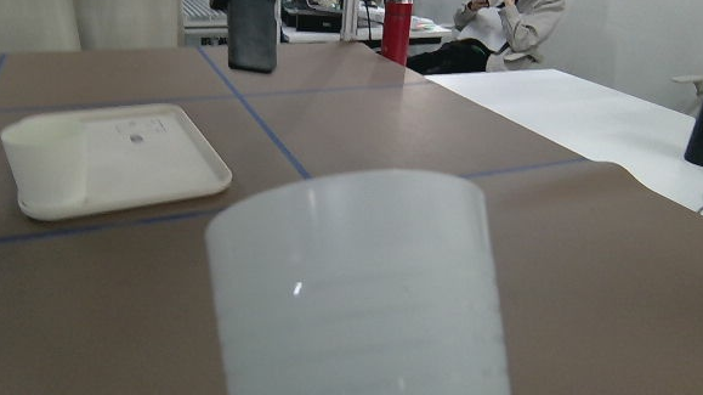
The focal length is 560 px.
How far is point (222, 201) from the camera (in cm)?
61.9
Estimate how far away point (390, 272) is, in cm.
10.0
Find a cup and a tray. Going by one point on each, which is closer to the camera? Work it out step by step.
Cup: at (356, 293), depth ≈ 9.9 cm
Tray: at (148, 156), depth ≈ 71.5 cm
Depths: 9.9 < 71.5
Closer to the camera: cup
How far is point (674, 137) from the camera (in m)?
1.19
